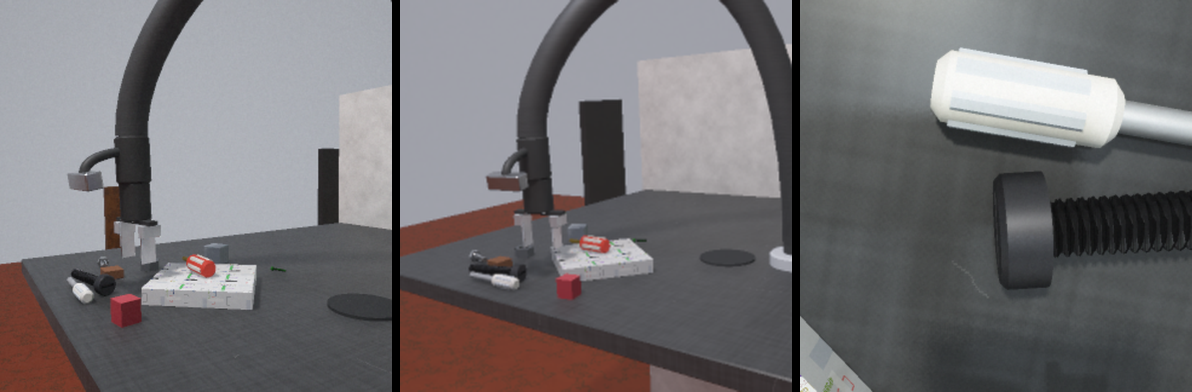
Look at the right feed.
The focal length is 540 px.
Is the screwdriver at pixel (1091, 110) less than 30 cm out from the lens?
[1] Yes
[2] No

[1] Yes

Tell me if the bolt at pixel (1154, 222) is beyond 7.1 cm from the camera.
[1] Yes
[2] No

[1] Yes

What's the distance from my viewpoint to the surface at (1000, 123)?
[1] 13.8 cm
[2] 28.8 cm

[1] 13.8 cm

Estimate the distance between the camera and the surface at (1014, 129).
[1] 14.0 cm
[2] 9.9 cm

[1] 14.0 cm

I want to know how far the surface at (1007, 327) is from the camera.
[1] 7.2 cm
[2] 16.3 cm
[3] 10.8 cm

[2] 16.3 cm

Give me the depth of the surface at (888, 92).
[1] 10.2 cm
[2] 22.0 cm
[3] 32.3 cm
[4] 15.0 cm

[4] 15.0 cm

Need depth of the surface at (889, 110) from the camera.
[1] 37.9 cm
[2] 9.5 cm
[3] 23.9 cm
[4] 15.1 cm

[4] 15.1 cm

